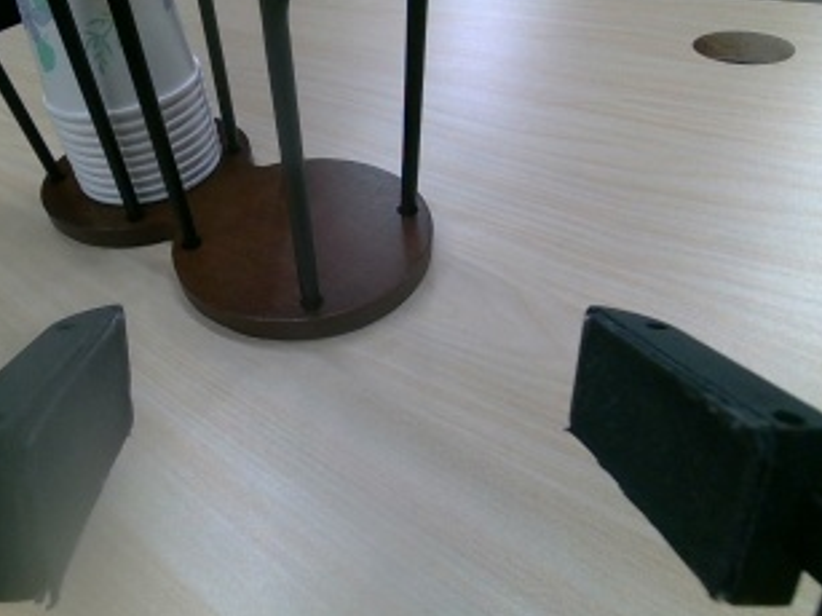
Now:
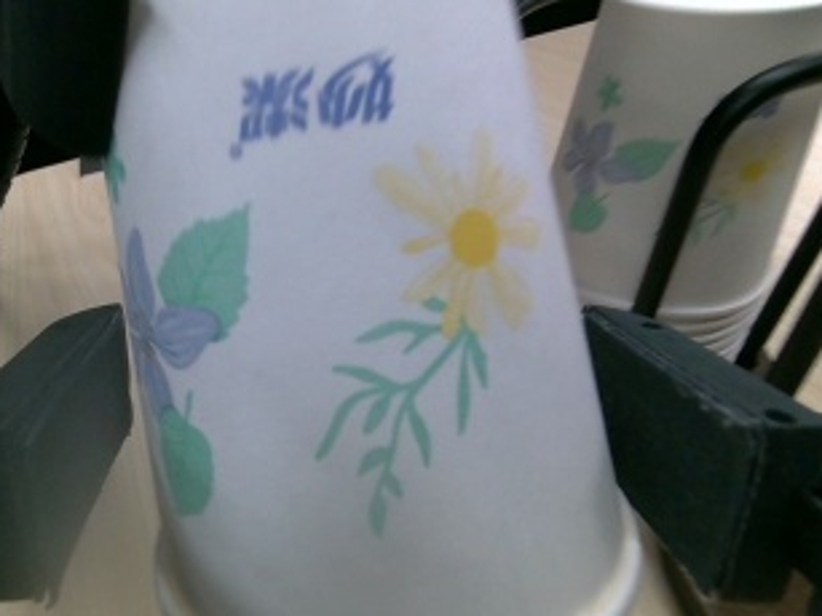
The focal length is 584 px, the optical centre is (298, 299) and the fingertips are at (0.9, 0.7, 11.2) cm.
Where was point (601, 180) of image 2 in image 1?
[38, 25]
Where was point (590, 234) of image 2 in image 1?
[53, 70]
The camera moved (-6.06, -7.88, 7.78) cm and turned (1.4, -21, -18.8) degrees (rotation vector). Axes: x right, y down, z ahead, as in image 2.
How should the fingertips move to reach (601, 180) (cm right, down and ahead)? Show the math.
Match in image 1: (38, 25)
Lens distortion: small
Corrected for the turn = (38, 25) rotated by (-1.4, 21, 18.8) degrees = (355, 27)
Parallax in x = 355 − 601 = -246 px
Pixels from centre = 355 − 298 = 57 px
Depth = (focal length × move right − pixels from centre × move ahead) / parallax = (584 × (-6.06) − 57 × 7.78) / (-246) = (-3539.04 − 443.46) / (-246) = -3982.5 / (-246) = 16.2 cm
Right of the camera = (x − centre x) × depth / focal length = (601 − 298) × 16.2 / 584 = 8.4 cm
Down from the camera = (y − centre y) × depth / focal length = (180 − 299) × 16.2 / 584 = -3.3 cm
From the fingertips = (right, down, depth) − fingertips = (8.4, -3.3, 16.2) − (0.9, 0.7, 11.2) = (7.5, -4.0, 5.0) cm
Would closing now pinch that exact spot? no
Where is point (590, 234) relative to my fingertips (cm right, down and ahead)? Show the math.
Match in image 1: (53, 70)
Lens distortion: small
Corrected for the turn = (53, 70) rotated by (-1.4, 21, 18.8) degrees = (354, 70)
Parallax in x = 354 − 590 = -236 px
Pixels from centre = 354 − 298 = 56 px
Depth = (focal length × move right − pixels from centre × move ahead) / parallax = (584 × (-6.06) − 56 × 7.78) / (-236) = (-3539.04 − 435.68) / (-236) = -3974.72 / (-236) = 16.8 cm
Right of the camera = (x − centre x) × depth / focal length = (590 − 298) × 16.8 / 584 = 8.4 cm
Down from the camera = (y − centre y) × depth / focal length = (234 − 299) × 16.8 / 584 = -1.9 cm
From the fingertips = (right, down, depth) − fingertips = (8.4, -1.9, 16.8) − (0.9, 0.7, 11.2) = (7.5, -2.6, 5.6) cm
Would closing now pinch that exact spot? no
